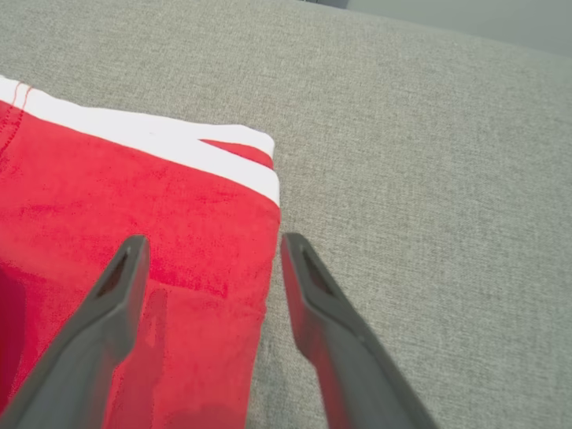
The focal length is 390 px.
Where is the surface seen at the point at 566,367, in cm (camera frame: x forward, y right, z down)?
(20.8, 12.9, 7.2)

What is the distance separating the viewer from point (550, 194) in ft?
0.835

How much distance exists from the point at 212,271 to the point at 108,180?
0.063 meters

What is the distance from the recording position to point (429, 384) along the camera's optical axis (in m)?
0.188

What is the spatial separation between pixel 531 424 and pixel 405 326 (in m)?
0.066

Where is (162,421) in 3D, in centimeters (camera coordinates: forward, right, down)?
(13.7, -4.5, 7.7)

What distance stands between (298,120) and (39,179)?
149 millimetres

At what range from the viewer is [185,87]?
0.236 metres

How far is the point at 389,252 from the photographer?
0.696 ft

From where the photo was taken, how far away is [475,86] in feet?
0.956

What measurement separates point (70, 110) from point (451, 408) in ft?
0.725

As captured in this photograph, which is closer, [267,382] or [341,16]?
[267,382]

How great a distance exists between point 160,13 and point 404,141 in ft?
0.625

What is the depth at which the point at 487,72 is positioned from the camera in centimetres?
30.3

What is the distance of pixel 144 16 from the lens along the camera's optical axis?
0.871ft

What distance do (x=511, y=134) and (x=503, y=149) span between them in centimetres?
1.6

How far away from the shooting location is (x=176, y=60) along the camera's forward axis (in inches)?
9.73

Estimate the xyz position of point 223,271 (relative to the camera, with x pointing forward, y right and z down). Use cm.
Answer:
(16.6, -2.7, 2.5)

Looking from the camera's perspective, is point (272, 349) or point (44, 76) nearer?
point (272, 349)

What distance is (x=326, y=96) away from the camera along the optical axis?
256 millimetres

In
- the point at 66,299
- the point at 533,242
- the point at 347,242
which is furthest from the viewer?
the point at 533,242

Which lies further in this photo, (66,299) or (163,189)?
(163,189)

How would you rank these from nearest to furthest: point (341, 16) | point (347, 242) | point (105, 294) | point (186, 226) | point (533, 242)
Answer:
point (105, 294) → point (186, 226) → point (347, 242) → point (533, 242) → point (341, 16)
